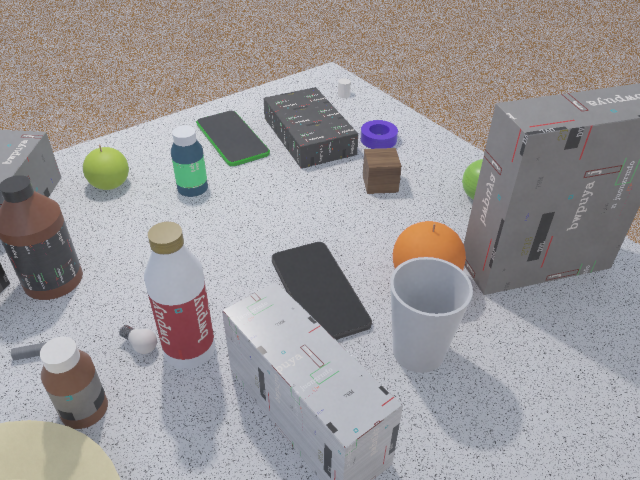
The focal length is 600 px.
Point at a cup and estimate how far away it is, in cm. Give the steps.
Position in the image: (428, 295)
Opposite edges: (430, 257), (434, 369)
Span in pixels = √((434 − 430)² + (369 − 257)²) = 112 px
True span ≈ 11.5 cm
Depth = focal length × true span ÷ span in pixels = 600 × 11.5 ÷ 112 = 61.6 cm
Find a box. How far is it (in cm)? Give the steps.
Position in the image: (311, 387)
Opposite edges: (242, 299), (383, 470)
Span in pixels = √((383 − 242)² + (470 − 299)²) = 222 px
True span ≈ 19.7 cm
Depth = focal length × true span ÷ span in pixels = 600 × 19.7 ÷ 222 = 53.2 cm
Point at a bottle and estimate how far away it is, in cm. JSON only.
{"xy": [72, 383], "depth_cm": 52.7}
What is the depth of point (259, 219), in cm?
79.9
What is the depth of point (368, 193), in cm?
84.2
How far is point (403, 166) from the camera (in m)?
0.89
